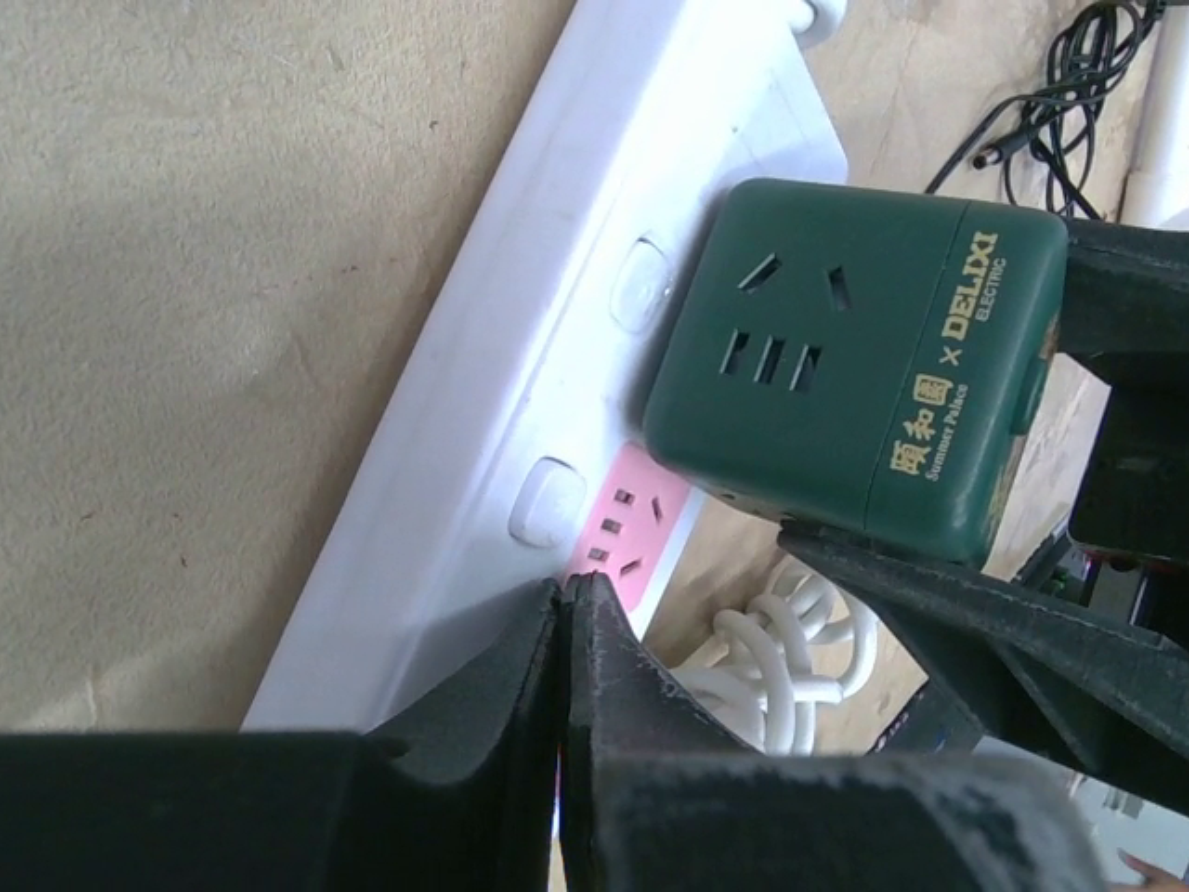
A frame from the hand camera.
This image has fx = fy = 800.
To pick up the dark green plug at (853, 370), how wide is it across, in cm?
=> 5.8 cm
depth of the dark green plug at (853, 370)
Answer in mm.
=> 125 mm
